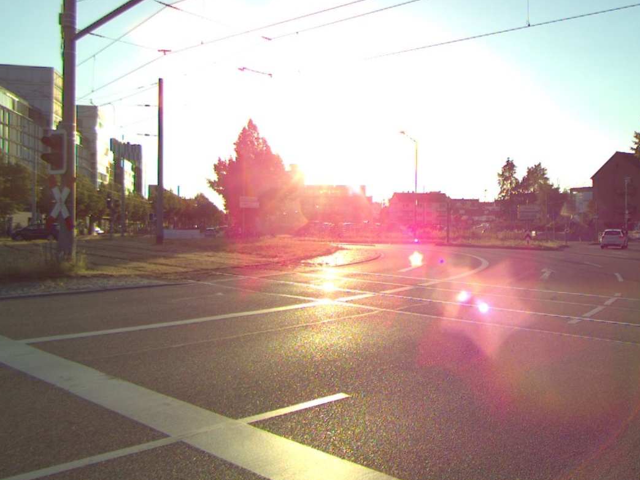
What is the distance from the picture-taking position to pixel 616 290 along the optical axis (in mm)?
12016

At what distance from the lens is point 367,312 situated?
9103mm

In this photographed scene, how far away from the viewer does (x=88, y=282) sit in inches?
490

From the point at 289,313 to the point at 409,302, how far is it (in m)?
2.25

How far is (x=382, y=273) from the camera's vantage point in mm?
15033

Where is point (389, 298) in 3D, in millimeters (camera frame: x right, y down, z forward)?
(1253, 994, 10673)

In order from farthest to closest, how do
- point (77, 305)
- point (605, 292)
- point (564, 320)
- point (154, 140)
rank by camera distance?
point (154, 140), point (605, 292), point (77, 305), point (564, 320)

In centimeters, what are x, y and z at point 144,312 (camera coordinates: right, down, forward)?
(-254, 101, 935)

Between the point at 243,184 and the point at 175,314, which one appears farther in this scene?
the point at 243,184

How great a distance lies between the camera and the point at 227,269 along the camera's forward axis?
16007 millimetres

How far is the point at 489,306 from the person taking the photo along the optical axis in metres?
9.88

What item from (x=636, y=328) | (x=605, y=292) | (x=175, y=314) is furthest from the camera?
(x=605, y=292)

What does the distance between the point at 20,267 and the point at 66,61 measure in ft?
15.3

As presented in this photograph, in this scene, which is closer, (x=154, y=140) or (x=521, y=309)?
(x=521, y=309)

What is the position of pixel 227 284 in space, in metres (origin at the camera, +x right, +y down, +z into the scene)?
(-1.82, 0.85, 12.59)

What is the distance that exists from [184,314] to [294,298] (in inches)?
85.3

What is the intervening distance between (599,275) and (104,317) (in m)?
12.0

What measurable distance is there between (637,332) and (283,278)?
8062mm

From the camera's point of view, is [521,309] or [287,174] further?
[287,174]

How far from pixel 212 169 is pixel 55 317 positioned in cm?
7307

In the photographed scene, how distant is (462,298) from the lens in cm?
1071

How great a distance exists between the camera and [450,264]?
59.5ft

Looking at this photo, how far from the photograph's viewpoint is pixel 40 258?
46.2 ft
